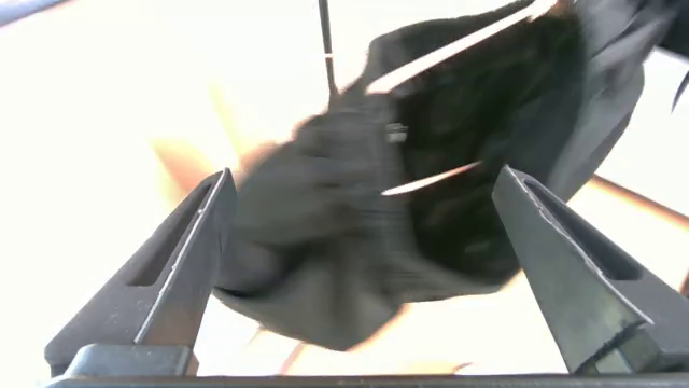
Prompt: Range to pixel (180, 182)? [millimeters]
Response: Roughly 887 millimeters.

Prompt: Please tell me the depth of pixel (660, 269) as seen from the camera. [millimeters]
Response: Close to 1237 millimeters.

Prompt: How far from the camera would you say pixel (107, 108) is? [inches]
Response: Roughly 26.8 inches from the viewpoint.

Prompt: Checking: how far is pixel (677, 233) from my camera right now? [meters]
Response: The depth is 1.309 meters.

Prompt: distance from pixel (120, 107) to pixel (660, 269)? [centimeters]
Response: It comes to 173.2 centimeters.

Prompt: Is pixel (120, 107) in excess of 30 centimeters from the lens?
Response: yes

